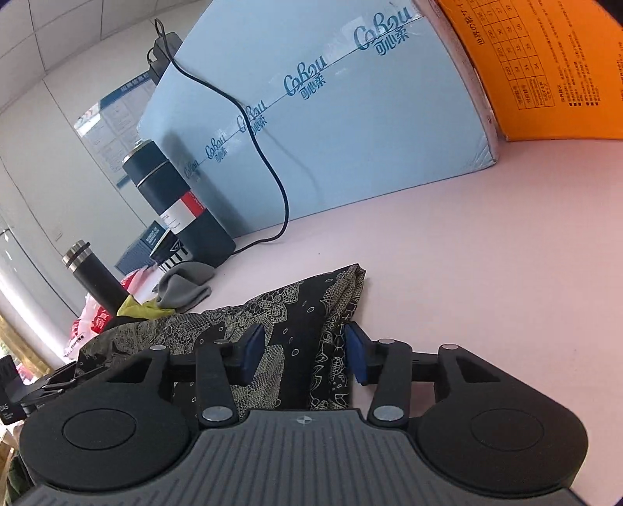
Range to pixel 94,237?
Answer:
186.8 cm
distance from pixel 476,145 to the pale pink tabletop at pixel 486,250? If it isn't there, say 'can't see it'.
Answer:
11.1 cm
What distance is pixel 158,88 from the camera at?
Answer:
32.5 cm
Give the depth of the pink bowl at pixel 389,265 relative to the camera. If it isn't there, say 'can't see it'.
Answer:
can't see it
